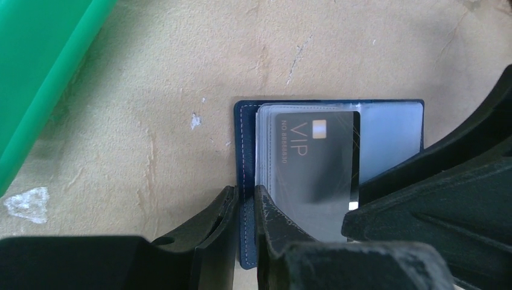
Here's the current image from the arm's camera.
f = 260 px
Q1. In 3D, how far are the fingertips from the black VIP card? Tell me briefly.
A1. 5.1 centimeters, roughly.

